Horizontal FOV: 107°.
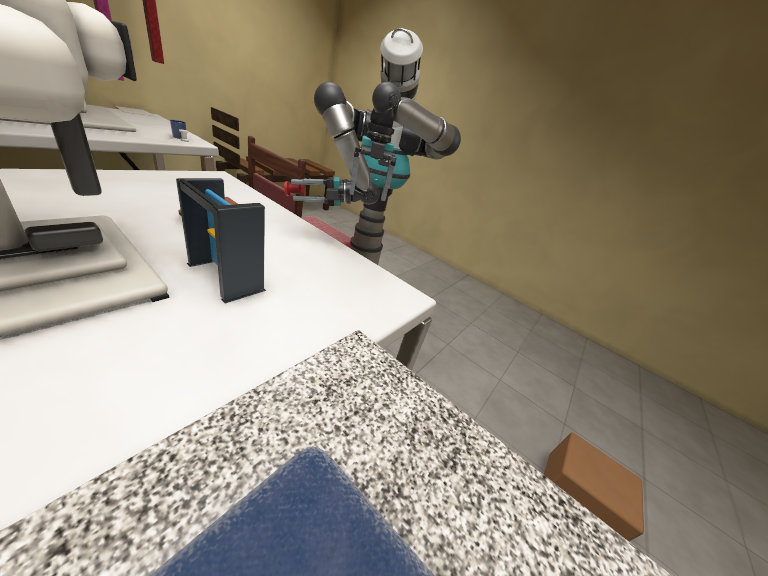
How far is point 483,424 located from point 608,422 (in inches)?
32.63

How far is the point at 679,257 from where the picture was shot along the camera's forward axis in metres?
1.935

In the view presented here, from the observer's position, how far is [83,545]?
287mm

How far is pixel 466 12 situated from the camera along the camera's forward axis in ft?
7.553

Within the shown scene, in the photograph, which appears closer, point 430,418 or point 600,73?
point 430,418

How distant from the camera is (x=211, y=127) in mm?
2674

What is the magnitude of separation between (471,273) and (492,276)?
21.3 cm

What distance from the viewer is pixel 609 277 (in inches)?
86.91

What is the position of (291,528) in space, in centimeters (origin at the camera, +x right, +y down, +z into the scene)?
(-9.3, 24.2, 28.8)

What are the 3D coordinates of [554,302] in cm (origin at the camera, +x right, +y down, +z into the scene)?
(149.3, 12.7, 250.3)

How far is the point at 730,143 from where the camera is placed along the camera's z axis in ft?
5.471

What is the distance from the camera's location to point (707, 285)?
1.890 m

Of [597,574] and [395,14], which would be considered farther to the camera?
[395,14]

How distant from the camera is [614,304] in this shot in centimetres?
223.6

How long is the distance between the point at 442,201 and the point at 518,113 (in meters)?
0.934

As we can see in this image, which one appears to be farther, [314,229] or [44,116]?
[314,229]

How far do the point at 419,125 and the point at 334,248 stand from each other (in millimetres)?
462

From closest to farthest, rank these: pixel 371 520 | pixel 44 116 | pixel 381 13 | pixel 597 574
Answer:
pixel 371 520, pixel 597 574, pixel 44 116, pixel 381 13

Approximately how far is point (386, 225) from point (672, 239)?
8.098 ft

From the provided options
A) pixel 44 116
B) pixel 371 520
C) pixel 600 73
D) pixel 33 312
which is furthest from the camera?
pixel 600 73

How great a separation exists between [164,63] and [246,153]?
2.934 feet

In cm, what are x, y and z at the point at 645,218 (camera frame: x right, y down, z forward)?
(181.6, -48.3, 198.6)

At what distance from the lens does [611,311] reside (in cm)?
226.1
